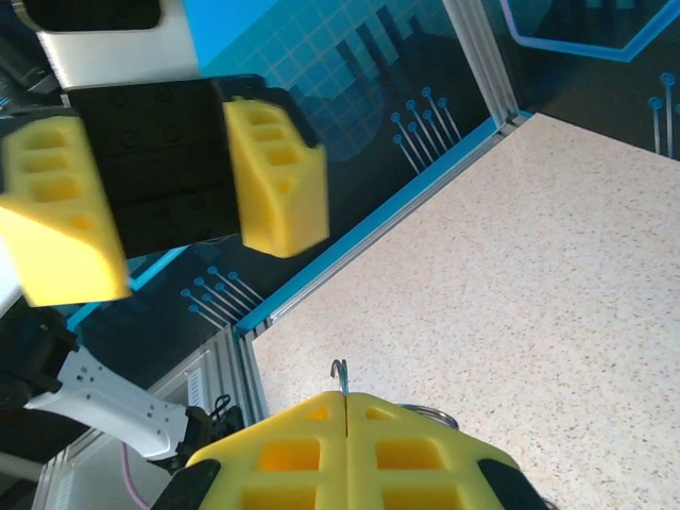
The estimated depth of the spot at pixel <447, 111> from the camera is 0.819 m.
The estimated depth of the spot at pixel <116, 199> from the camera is 0.164 m.
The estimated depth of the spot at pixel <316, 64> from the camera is 0.695 m.
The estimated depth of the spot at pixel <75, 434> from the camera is 0.992 m.
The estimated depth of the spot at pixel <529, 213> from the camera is 0.642 m.
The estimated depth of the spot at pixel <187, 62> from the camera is 0.159 m.
